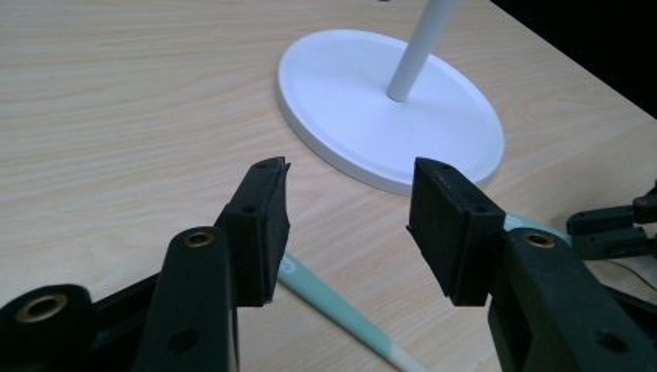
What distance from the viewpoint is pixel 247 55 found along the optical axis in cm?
29.9

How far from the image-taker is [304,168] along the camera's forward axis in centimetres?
23.5

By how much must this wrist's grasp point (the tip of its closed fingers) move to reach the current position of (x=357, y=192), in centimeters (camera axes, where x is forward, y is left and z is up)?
(12.0, -1.0, 0.3)

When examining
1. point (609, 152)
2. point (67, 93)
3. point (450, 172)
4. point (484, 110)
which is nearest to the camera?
point (450, 172)

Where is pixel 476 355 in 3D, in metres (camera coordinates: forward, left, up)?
(0.184, -0.081, -0.093)

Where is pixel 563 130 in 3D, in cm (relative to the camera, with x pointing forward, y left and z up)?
(36.3, -25.5, 6.0)

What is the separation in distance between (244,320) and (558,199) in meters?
0.27

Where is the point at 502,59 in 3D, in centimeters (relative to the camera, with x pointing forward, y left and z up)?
(44.0, -22.9, 16.6)

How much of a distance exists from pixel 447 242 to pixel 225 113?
0.20 metres

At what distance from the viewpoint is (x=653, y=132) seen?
42.0 cm

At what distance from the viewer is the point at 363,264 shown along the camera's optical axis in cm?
20.0

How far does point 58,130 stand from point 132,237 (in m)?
0.09

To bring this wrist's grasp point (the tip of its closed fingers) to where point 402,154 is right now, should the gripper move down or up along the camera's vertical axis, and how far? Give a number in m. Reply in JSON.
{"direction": "up", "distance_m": 0.032}

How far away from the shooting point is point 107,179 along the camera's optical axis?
192mm

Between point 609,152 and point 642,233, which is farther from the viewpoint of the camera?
point 609,152

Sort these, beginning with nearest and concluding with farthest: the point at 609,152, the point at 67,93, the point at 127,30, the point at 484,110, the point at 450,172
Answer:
the point at 450,172 < the point at 67,93 < the point at 127,30 < the point at 484,110 < the point at 609,152

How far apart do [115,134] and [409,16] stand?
1.279 ft

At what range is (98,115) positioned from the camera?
0.22 metres

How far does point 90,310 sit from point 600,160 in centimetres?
43.5

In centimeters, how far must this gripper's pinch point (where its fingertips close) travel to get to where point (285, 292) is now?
8.7

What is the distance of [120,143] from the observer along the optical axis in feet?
0.68

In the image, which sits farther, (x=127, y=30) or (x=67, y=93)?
(x=127, y=30)

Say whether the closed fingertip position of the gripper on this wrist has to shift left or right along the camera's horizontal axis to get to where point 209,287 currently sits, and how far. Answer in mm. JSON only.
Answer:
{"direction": "left", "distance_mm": 31}

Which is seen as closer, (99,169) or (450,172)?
(450,172)

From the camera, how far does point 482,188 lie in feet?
0.89

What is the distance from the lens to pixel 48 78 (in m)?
0.23

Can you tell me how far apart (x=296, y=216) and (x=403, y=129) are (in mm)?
122
